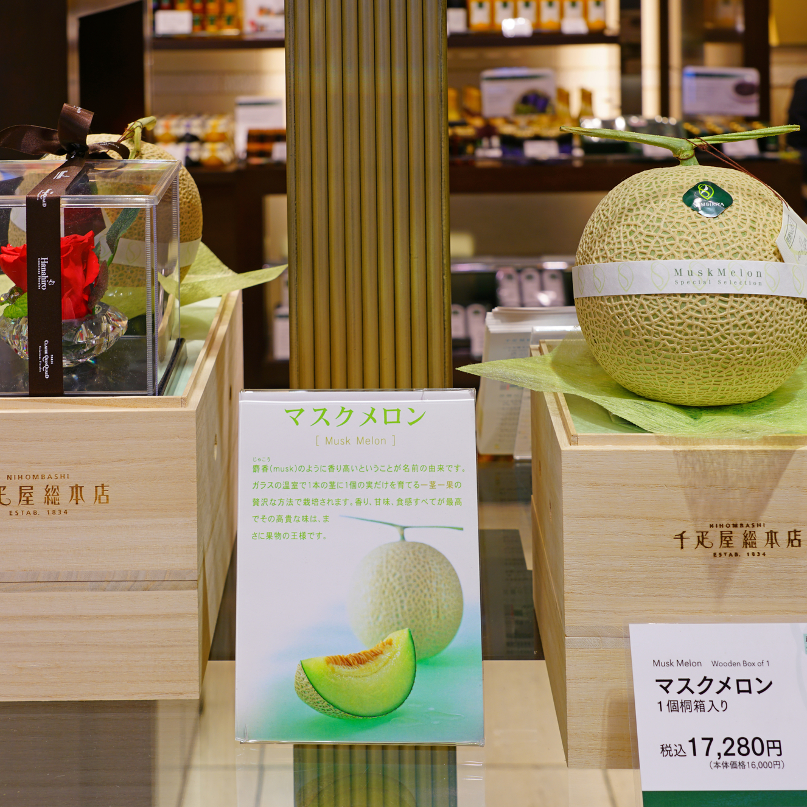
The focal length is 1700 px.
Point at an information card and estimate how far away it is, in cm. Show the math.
Pixel: (357, 569)
Edge pixels: (355, 392), (359, 740)
Size in the image = √((359 − 355)² + (740 − 392)²) = 348 px
True size ≈ 20.1 cm
Distance = focal length × true size ÷ size in the image = 1700 × 20.1 ÷ 348 = 98.2 cm
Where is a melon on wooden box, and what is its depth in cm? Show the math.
Pixel: (694, 283)
Edge pixels: (636, 133), (740, 402)
Size in the image = √((740 − 636)² + (402 − 133)²) = 288 px
True size ≈ 16.2 cm
Distance = focal length × true size ÷ size in the image = 1700 × 16.2 ÷ 288 = 95.6 cm
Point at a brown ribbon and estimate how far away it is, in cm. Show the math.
Pixel: (48, 232)
Edge pixels: (39, 395), (66, 104)
Size in the image = √((66 − 39)² + (395 − 104)²) = 292 px
True size ≈ 17.4 cm
Distance = focal length × true size ÷ size in the image = 1700 × 17.4 ÷ 292 = 101.3 cm
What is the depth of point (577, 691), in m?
0.96
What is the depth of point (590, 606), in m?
0.96
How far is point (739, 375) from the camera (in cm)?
96.4
